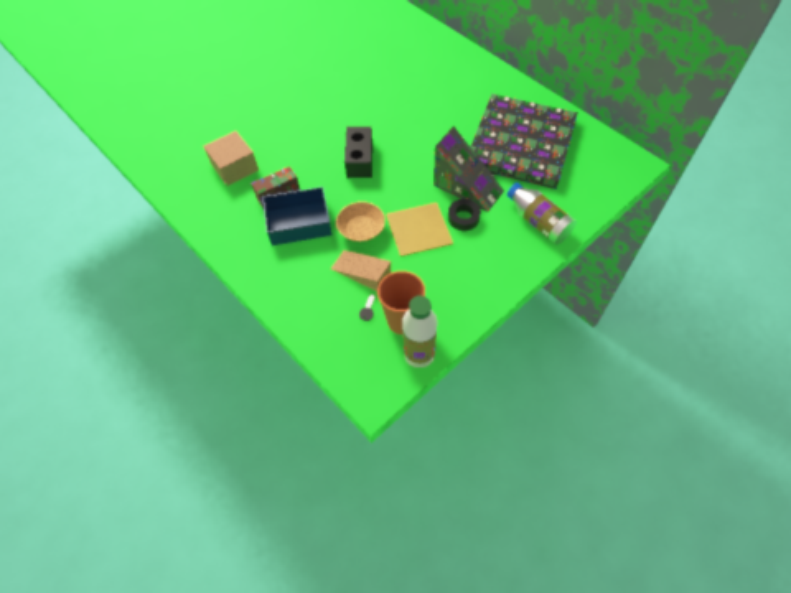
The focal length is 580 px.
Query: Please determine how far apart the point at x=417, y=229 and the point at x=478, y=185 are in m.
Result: 0.138
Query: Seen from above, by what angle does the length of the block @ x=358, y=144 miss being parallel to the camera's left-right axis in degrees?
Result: 90
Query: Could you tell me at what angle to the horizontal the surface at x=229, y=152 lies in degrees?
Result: 1
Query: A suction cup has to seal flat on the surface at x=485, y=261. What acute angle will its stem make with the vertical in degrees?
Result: 0
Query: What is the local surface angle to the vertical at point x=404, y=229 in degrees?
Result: 90
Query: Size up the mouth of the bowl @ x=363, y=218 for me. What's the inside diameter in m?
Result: 0.082
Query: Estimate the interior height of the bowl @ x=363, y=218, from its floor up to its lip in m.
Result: 0.019
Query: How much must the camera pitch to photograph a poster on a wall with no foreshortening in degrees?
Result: 59
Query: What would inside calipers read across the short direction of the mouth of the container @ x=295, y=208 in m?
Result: 0.078
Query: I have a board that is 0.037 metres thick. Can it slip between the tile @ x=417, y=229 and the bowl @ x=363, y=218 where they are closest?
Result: No
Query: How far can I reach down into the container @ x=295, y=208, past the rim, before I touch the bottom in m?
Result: 0.038
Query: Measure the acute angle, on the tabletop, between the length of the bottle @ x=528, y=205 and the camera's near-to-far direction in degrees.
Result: 37
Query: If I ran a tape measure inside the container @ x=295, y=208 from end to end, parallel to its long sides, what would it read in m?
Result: 0.104
